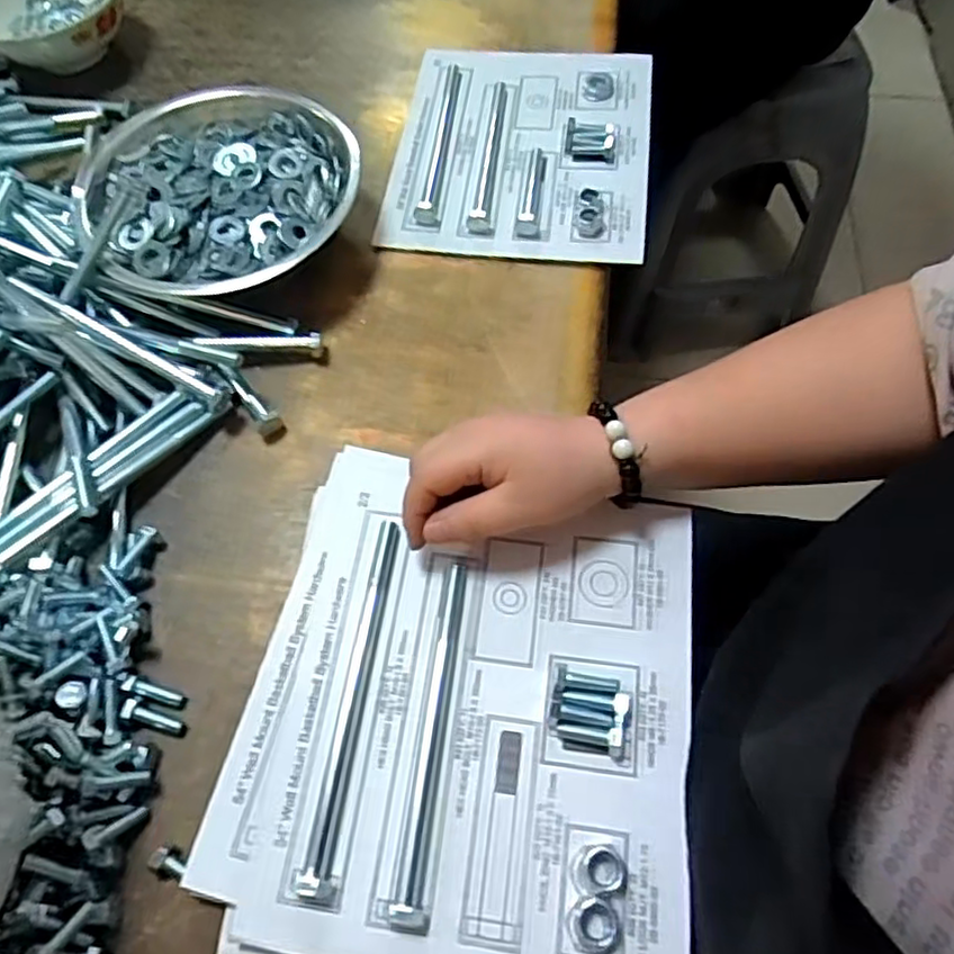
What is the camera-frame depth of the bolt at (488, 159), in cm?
56.2
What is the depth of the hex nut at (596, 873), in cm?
31.8
